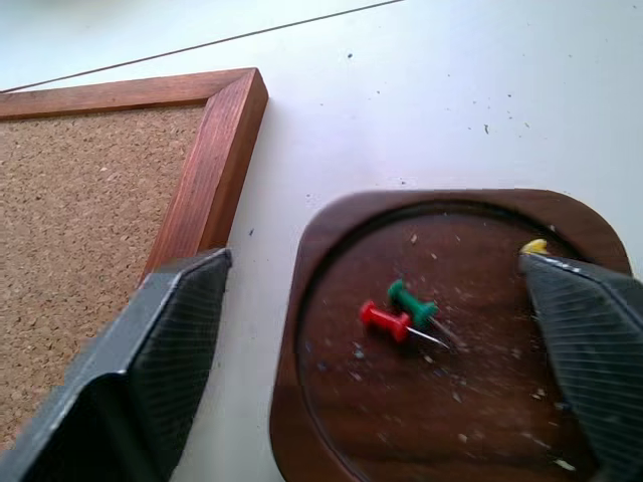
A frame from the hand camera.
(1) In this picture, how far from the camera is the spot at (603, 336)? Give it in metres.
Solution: 0.070 metres
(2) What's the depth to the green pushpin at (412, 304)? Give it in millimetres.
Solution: 106 millimetres
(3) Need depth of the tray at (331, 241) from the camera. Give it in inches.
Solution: 4.8 inches
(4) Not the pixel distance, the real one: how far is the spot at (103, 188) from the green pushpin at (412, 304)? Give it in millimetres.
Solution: 128 millimetres
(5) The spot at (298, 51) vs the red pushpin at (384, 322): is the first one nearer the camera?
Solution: No
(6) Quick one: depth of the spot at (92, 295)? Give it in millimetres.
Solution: 132 millimetres
